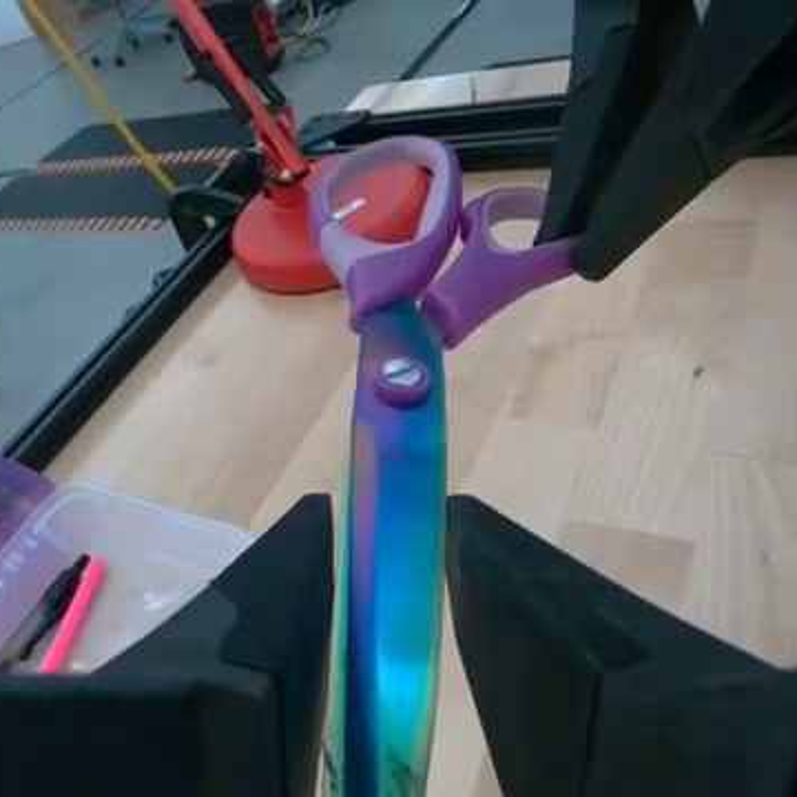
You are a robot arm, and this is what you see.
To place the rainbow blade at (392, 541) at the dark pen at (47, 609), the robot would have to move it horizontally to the left in the image.
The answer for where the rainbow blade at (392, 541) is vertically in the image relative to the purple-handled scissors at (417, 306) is down.
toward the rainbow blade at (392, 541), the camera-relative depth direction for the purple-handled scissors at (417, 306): closer
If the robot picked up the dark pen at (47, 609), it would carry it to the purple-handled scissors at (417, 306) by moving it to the right in the frame.
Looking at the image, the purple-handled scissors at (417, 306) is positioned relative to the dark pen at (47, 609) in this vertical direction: up.
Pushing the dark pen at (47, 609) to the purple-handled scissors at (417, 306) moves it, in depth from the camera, closer
